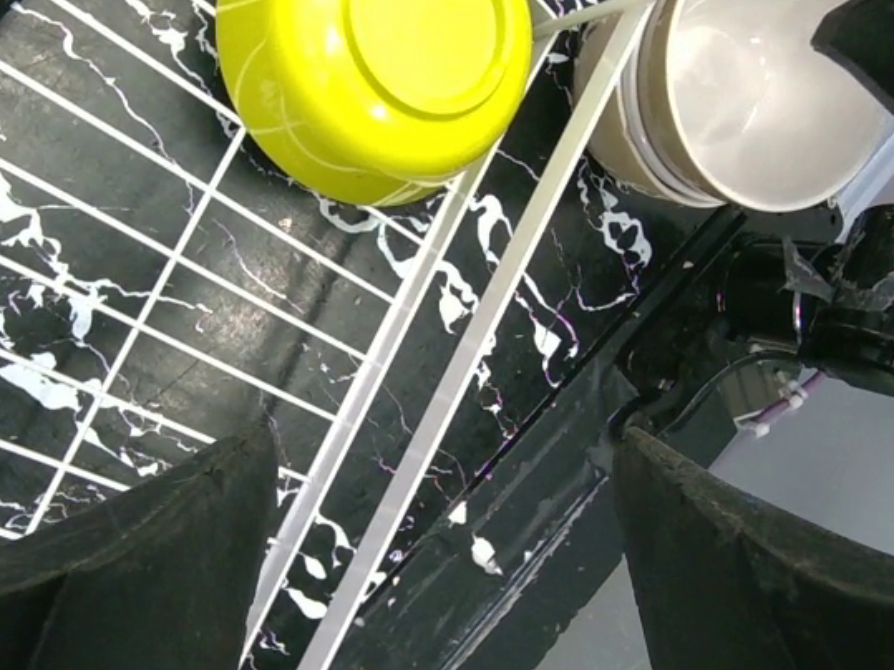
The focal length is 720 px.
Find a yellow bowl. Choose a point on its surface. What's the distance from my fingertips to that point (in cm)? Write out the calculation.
Where the fingertips would meet: at (441, 434), depth ≈ 14.9 cm
Yellow bowl: at (370, 30), depth ≈ 21.6 cm
Ahead = object depth - fingertip depth = 21.6 - 14.9 = 6.7 cm
Right of the fingertips ≈ -2.3 cm
Down from the fingertips ≈ -11.4 cm
Distance = sqrt(ahead^2 + right^2 + down^2) = sqrt(6.7^2 + (-2.3)^2 + (-11.4)^2) = 13.4 cm
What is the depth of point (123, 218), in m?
0.274
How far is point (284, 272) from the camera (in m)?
0.309
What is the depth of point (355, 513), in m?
0.346
